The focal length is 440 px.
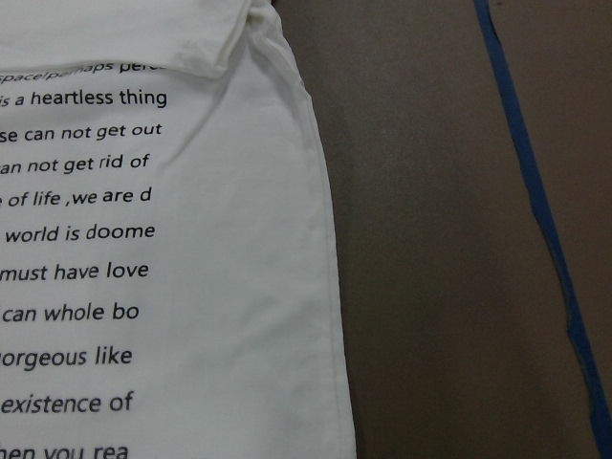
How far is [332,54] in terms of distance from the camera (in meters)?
0.290

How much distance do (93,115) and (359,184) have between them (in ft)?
0.564

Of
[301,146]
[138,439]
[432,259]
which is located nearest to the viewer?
[138,439]

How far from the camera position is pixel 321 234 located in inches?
9.54

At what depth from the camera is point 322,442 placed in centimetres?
20.5

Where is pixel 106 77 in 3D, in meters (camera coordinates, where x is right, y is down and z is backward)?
(-0.128, -0.096, -0.281)

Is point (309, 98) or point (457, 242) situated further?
point (309, 98)

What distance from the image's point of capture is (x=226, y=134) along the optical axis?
270 mm

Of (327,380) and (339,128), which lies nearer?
(327,380)

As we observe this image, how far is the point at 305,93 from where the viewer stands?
27.2cm

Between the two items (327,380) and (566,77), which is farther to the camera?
(566,77)

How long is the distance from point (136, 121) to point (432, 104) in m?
0.184

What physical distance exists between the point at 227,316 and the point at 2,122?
0.192 metres

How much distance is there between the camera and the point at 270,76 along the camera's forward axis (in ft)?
0.934

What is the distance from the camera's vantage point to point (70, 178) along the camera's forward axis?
263mm

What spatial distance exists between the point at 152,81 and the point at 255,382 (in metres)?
0.196

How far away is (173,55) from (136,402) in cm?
21.2

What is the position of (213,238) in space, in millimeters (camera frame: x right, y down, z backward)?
(-52, 6, -246)

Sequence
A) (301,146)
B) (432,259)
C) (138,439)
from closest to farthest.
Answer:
(138,439)
(432,259)
(301,146)

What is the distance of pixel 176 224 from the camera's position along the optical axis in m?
0.250

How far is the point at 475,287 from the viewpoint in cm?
23.0

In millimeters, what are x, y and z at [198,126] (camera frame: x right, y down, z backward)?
(-67, -63, -273)

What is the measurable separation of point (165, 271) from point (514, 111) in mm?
225
